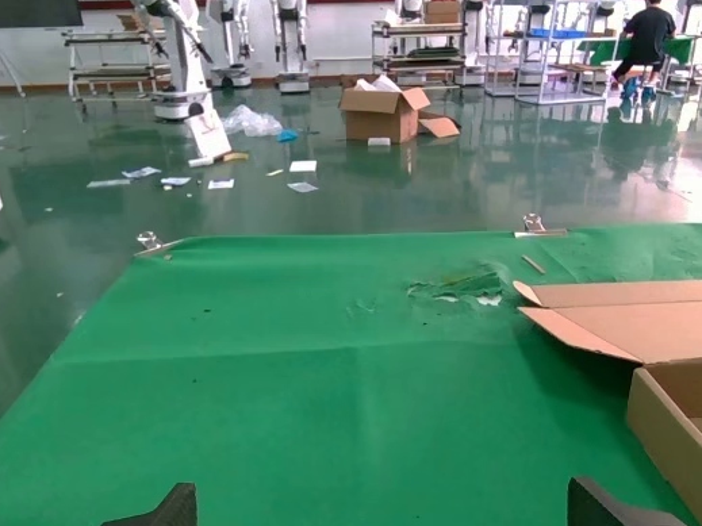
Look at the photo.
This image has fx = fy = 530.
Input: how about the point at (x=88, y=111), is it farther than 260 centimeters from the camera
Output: yes
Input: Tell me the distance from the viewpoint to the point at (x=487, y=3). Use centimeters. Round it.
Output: It's roughly 485 centimeters from the lens.
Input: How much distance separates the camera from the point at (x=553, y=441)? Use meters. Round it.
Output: The point at (x=553, y=441) sits about 0.40 meters away.
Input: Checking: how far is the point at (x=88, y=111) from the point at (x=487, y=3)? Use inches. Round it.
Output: My estimate is 152 inches.
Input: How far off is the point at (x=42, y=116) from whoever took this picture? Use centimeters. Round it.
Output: Looks like 495 centimeters.
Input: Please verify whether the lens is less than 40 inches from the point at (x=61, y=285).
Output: no
